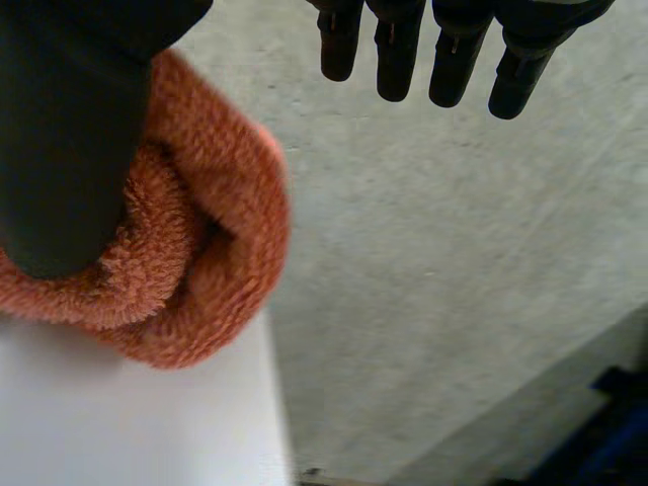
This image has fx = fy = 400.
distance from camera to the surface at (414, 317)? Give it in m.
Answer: 0.752 metres
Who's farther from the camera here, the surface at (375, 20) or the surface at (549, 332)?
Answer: The surface at (549, 332)
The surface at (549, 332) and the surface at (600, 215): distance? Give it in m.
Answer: 0.287 metres
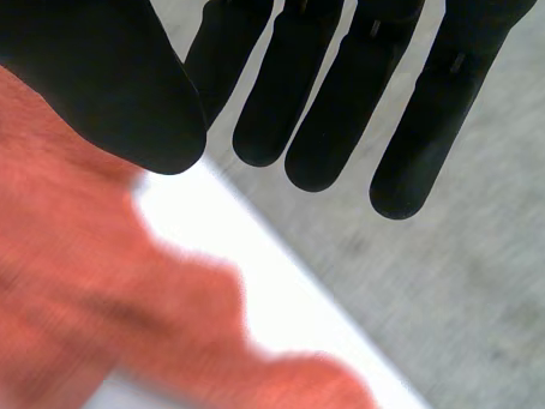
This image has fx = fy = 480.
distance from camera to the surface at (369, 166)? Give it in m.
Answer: 0.606 metres
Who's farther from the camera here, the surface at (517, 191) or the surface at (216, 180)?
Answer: The surface at (216, 180)
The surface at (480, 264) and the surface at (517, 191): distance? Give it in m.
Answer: 0.093 metres
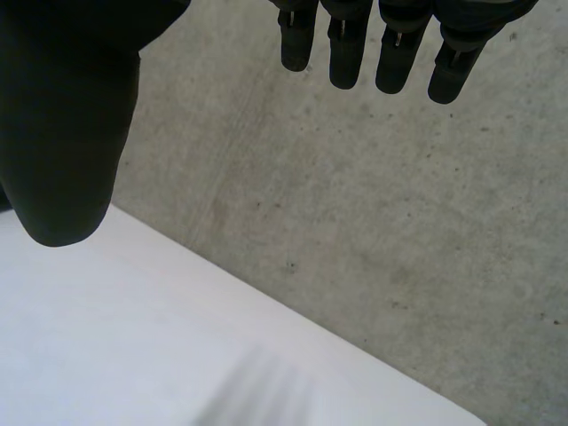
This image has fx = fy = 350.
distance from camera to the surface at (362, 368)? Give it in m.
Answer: 0.583 metres
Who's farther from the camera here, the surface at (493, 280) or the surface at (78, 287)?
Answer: The surface at (493, 280)
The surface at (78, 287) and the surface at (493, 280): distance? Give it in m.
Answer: 0.636 metres
